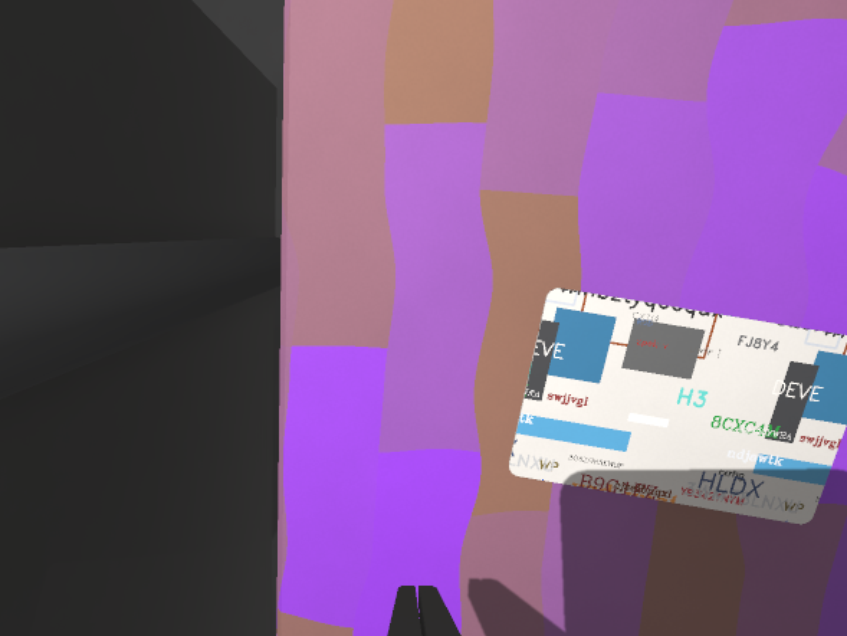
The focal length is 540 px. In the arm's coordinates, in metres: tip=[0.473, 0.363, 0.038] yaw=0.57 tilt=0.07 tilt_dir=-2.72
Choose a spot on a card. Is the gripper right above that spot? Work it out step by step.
Card: at (682, 406)
Going straight down, the gripper lands at: (416, 493)
Gap right in the image ~ 0.071 m
Gap up in the image ~ 0.029 m
Image right, in the arm's axes = (cos(yaw), sin(yaw)) = (cos(0.57), sin(0.57)) = (0.842, 0.540)
Image up, in the arm's axes = (-sin(yaw), cos(yaw)) = (-0.540, 0.842)
Move = gap right * image right + gap up * image up = 0.071 * (0.842, 0.540) + 0.029 * (-0.540, 0.842) = (0.044, 0.063) m
Target = tip + move = (0.473, 0.363) + (0.044, 0.063) = (0.517, 0.426) m
Distance to move = sqrt(0.044**2 + 0.063**2) = 0.077 m
Lined up (within 0.02 m)? 0.077 >= 0.02, so no
